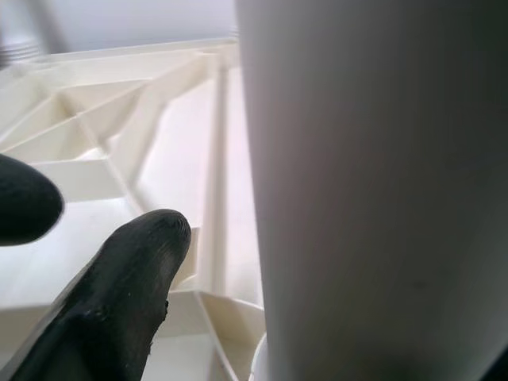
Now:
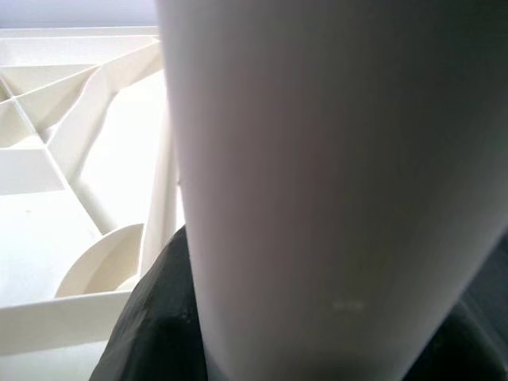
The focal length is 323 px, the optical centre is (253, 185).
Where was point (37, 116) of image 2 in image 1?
[99, 129]
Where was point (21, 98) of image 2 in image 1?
[84, 114]
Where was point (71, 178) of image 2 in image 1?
[130, 185]
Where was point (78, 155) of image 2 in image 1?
[135, 164]
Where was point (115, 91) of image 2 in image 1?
[166, 104]
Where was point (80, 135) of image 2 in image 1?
[136, 146]
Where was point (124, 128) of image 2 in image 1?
[175, 138]
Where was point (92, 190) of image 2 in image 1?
[150, 196]
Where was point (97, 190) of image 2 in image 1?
[154, 197]
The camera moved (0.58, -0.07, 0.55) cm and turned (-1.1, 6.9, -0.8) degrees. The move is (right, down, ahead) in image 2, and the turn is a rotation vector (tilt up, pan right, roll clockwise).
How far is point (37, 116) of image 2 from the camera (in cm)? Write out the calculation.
Match in image 1: (99, 129)
Lens distortion: small
Corrected for the turn = (99, 129) rotated by (1.1, -6.9, 0.8) degrees = (48, 116)
Shift in x = 48 - 37 = 11 px
Pixels from centre = 48 - 253 = -205 px
Depth = (focal length · move right - pixels from centre · move ahead) / shift = (323 · 0.58 - (-205) · 0.55) / 11 = (187.34 - (-112.75)) / 11 = 300.09 / 11 = 27.3 cm
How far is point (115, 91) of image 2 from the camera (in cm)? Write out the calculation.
Match in image 1: (166, 104)
Lens distortion: small
Corrected for the turn = (166, 104) rotated by (1.1, -6.9, 0.8) degrees = (123, 92)
Shift in x = 123 - 115 = 8 px, too small to triangulate
Depth by eye ≈ 32.5 cm
